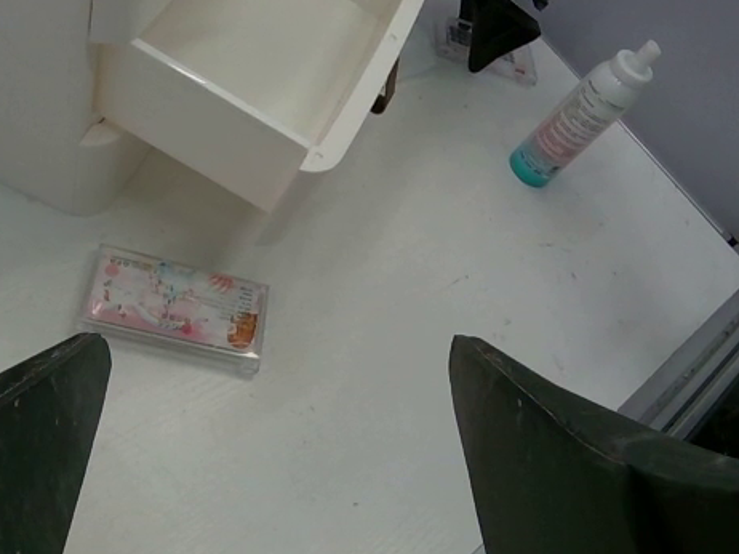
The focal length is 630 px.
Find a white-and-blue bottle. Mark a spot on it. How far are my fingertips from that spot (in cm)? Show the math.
Where the fingertips would meet: at (275, 349), depth ~ 14.9 cm
White-and-blue bottle: at (618, 80), depth ~ 49.4 cm
Ahead = object depth - fingertip depth = 49.4 - 14.9 = 34.5 cm
Right of the fingertips ~ 25.9 cm
Down from the fingertips ~ -17.3 cm
Distance = sqrt(ahead**2 + right**2 + down**2) = sqrt(34.5**2 + 25.9**2 + (-17.3)**2) = 46.5 cm
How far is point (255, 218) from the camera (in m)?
0.47
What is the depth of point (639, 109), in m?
0.73
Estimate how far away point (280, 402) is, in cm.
40.9
